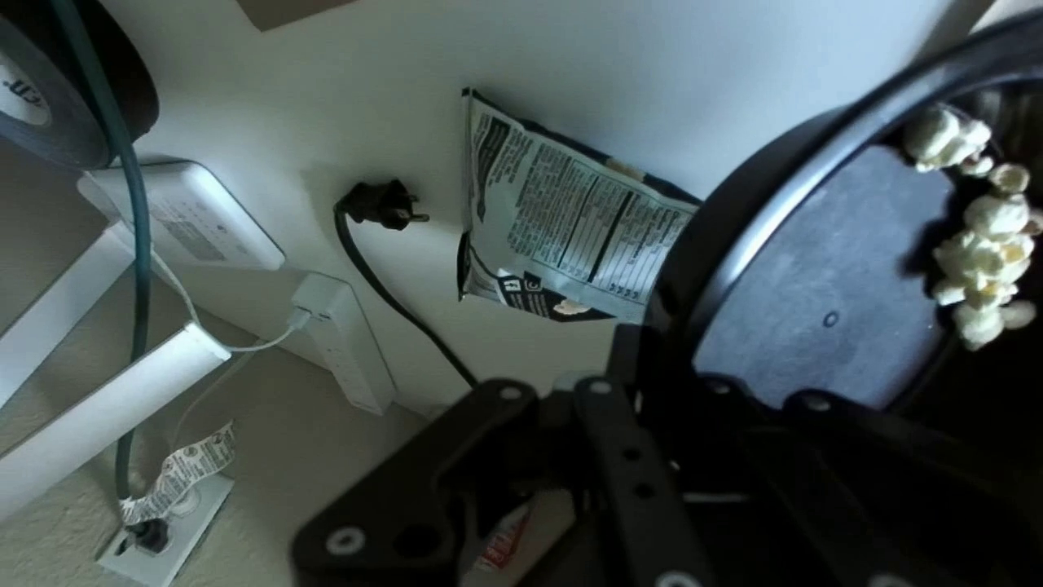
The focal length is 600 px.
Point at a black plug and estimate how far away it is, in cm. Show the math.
Pixel: (381, 202)
Edges: (382, 185), (386, 228)
Size in pixels = √((386 - 382)² + (228 - 185)²) = 43 px
Actual size ≈ 2.7 cm
Distance from the camera = focal length × actual size / size in pixels = 600 × 2.7 / 43 = 37.7 cm
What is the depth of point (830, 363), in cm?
18.6
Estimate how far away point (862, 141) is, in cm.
11.7
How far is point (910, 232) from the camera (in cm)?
16.8
